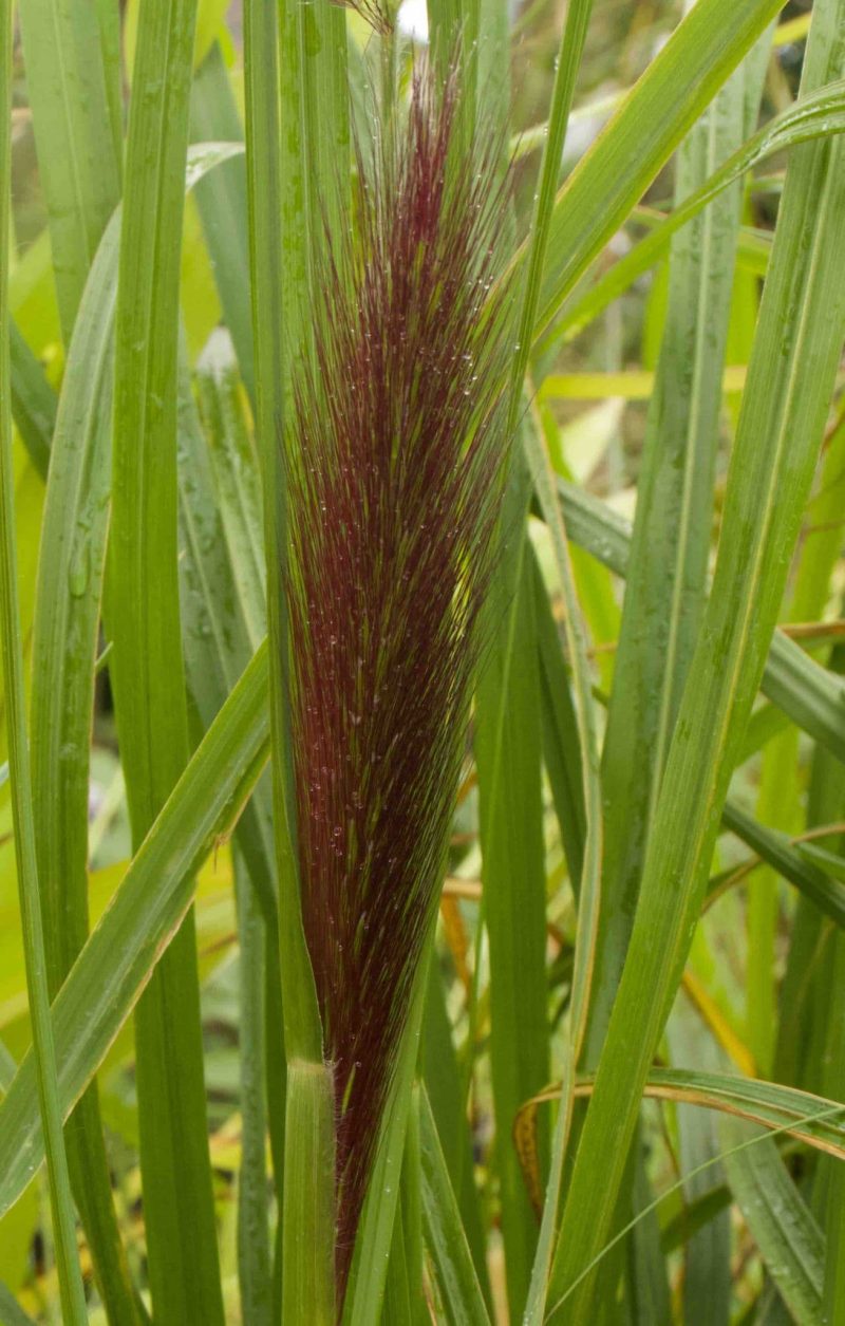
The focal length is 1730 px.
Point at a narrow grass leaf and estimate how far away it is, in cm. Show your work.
Pixel: (668, 537)
Endpoints: (596, 1062), (739, 76)
Size in the image = sqrt((739 - 596)**2 + (1062 - 76)**2) = 996 px
Actual size ~ 16.0 cm
Distance from the camera = focal length * actual size / size in the image = 1730 * 16.0 / 996 = 27.8 cm
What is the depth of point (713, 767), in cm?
23.0
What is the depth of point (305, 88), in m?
0.219
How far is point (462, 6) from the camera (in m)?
0.219
